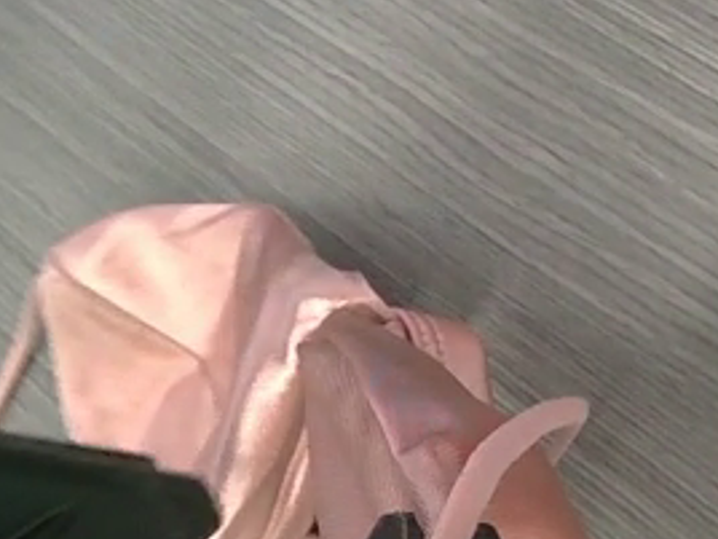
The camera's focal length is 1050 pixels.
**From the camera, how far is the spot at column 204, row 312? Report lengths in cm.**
29.8

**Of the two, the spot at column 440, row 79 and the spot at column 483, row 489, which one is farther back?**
spot at column 440, row 79

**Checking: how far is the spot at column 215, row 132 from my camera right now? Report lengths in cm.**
33.8

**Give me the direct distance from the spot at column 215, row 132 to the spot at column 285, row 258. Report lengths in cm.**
6.9

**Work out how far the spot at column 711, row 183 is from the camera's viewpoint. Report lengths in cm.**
27.0

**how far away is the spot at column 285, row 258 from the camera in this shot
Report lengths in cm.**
28.6

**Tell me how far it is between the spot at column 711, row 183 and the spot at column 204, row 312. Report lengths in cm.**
14.1

